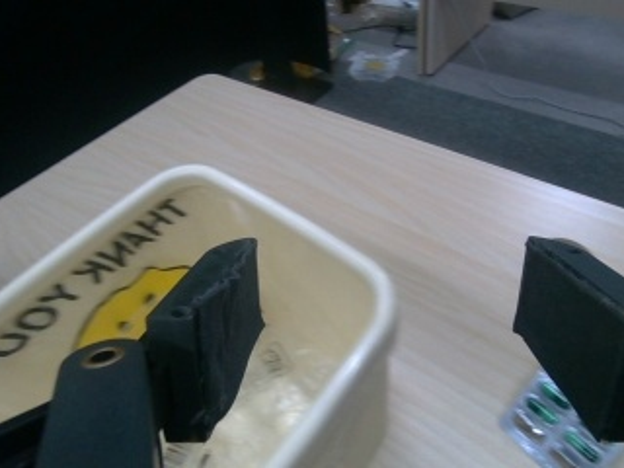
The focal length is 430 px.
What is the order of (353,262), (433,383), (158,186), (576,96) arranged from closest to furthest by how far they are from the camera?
1. (353,262)
2. (158,186)
3. (433,383)
4. (576,96)

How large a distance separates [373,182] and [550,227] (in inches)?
6.75

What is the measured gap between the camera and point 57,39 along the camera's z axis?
1061 millimetres

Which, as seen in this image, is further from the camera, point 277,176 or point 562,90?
point 562,90

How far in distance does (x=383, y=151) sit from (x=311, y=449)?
364 millimetres

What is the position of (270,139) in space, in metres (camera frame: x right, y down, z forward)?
(-0.048, -0.111, 0.506)

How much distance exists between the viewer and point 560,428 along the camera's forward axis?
24.3cm

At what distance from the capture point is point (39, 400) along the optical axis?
23.2 centimetres

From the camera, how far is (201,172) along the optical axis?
0.23 metres

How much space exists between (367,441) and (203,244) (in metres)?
0.15

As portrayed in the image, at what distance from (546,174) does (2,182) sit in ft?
4.81

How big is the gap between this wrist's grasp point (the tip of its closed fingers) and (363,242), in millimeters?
271

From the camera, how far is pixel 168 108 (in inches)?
23.13

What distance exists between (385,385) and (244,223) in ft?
0.37

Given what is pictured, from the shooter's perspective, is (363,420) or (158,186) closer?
(363,420)

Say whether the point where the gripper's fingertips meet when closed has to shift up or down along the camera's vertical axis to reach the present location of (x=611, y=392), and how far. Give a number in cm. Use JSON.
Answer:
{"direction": "down", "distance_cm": 2.0}

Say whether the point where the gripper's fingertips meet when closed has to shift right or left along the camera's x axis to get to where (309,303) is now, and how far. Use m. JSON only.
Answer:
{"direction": "left", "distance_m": 0.020}

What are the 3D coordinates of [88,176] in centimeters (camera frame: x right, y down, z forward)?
(-25.6, -6.7, 51.3)

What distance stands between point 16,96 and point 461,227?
108.8 cm

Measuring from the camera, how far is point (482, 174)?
16.20 inches

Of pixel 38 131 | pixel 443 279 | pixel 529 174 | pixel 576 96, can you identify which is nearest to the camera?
pixel 443 279

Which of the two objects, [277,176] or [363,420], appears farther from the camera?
[277,176]

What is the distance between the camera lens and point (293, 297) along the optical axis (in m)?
0.26

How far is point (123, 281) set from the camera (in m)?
0.25

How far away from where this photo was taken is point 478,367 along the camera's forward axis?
0.948 feet

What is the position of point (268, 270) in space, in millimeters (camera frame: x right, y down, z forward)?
(-26, 22, 258)

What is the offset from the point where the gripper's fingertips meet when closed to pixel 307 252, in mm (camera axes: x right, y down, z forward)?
(-21, 3, 99)
